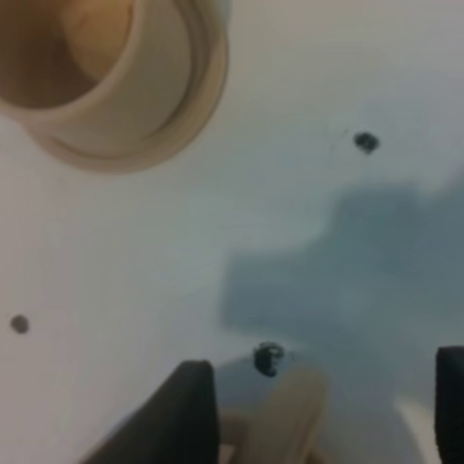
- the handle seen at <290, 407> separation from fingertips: 5.8 centimetres
